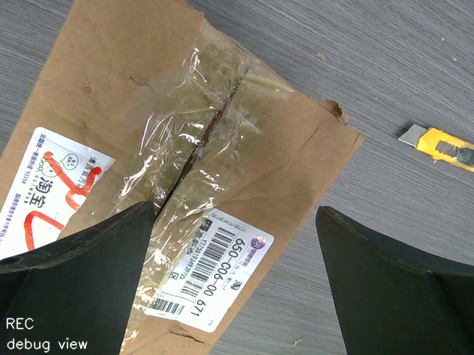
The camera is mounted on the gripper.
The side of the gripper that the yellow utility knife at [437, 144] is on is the right.
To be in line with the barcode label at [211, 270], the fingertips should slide 1.2 cm left.
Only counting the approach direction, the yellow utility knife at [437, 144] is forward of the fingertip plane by 10.8 cm.
